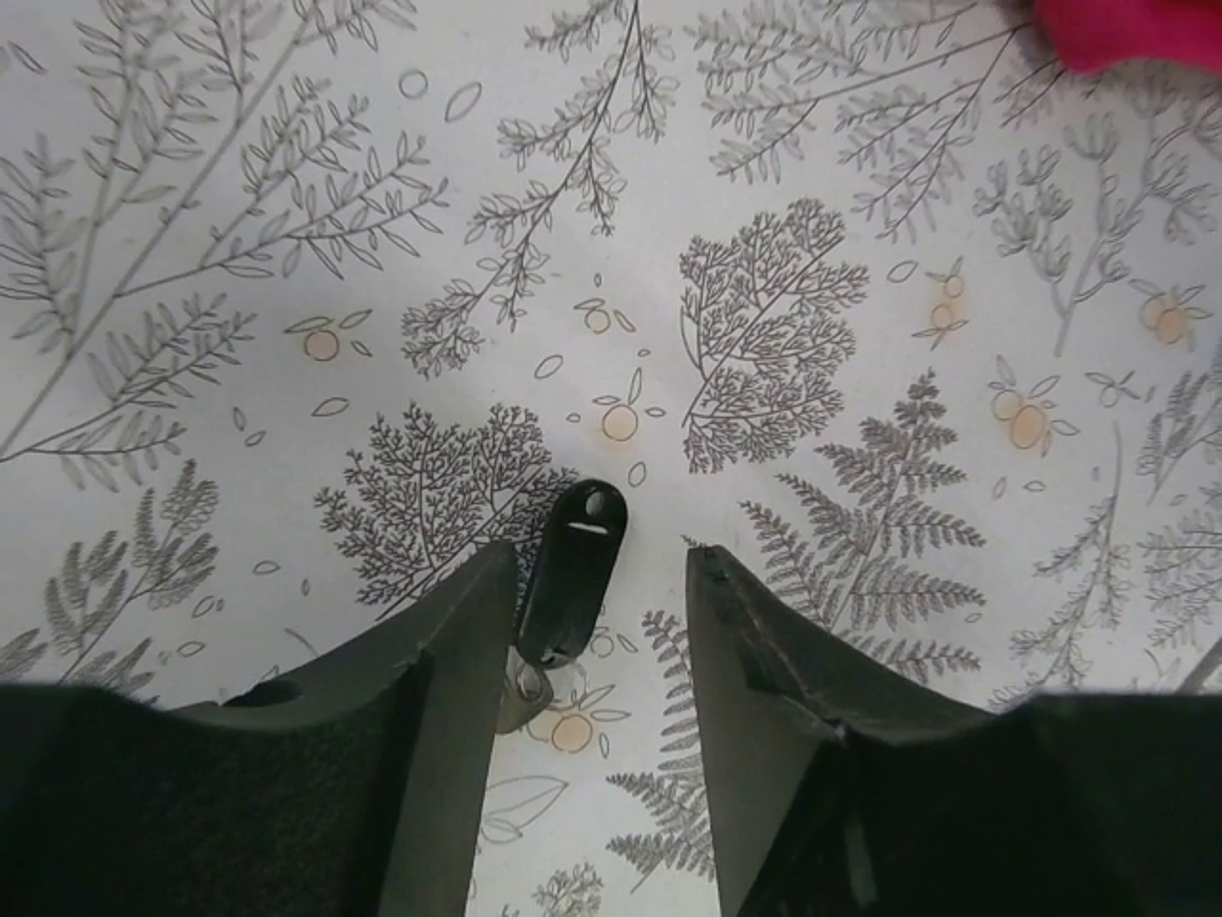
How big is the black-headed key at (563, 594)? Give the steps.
Real size: about 4.7 cm
Edges: (542, 665), (599, 480)
Size in the image = sqrt((599 - 542)^2 + (665 - 480)^2) = 194 px
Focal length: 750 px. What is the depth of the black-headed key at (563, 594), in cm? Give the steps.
Depth = focal length * real size / size in the image = 750 * 4.7 / 194 = 18.2 cm
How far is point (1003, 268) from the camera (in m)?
0.21
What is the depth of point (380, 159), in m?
0.17
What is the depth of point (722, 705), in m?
0.12
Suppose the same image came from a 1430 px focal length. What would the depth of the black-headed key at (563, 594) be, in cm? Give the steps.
Depth = focal length * real size / size in the image = 1430 * 4.7 / 194 = 34.6 cm
